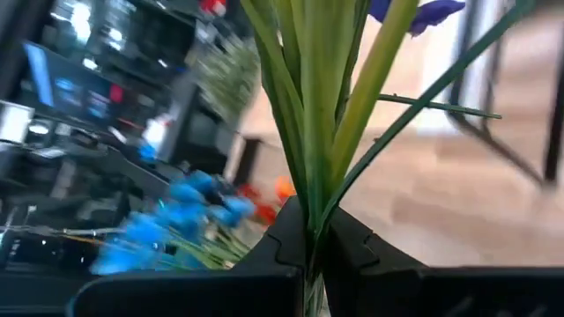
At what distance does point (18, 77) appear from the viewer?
2.722 meters

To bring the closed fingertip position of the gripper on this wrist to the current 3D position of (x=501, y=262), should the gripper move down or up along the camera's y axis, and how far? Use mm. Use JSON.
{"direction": "down", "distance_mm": 84}

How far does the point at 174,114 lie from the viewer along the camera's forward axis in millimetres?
1265

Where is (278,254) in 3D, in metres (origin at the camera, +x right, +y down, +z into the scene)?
(-0.002, 0.021, 0.063)

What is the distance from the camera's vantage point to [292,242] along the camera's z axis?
0.228 ft

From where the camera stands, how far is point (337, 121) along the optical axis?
0.278ft

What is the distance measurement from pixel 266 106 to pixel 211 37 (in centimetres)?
199.4

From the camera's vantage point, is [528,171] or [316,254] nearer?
[316,254]

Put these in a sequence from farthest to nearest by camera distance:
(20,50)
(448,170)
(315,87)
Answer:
(20,50)
(448,170)
(315,87)

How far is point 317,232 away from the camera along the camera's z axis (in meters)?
0.090

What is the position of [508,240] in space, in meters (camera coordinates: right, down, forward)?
(0.216, 0.081, 0.277)

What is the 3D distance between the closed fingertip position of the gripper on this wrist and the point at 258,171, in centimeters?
65.6

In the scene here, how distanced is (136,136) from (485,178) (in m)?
1.373

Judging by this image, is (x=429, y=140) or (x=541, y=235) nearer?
(x=541, y=235)

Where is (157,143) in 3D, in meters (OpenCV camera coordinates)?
(-0.571, -0.068, 1.245)

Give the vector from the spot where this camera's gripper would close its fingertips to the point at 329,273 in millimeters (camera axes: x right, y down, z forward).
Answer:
(1, 14, -28)

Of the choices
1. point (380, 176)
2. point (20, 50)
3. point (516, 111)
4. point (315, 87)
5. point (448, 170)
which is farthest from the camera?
point (20, 50)

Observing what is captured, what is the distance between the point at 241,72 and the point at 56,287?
281.9 centimetres

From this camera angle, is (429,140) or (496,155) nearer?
(496,155)

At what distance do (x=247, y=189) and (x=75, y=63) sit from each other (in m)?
0.781

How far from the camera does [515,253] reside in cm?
26.9

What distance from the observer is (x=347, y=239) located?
0.234 ft

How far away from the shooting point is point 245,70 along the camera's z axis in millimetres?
628

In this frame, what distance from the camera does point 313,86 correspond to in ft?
0.260

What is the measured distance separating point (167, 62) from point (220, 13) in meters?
1.466

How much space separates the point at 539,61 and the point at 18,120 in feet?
12.571

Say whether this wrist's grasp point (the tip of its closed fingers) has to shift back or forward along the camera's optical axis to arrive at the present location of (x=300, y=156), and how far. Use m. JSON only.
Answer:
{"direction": "back", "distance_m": 0.022}
